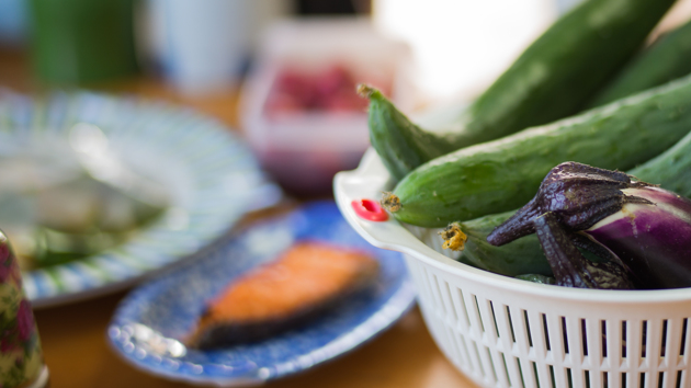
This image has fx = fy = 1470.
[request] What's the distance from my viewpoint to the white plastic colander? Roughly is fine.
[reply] 22 inches.
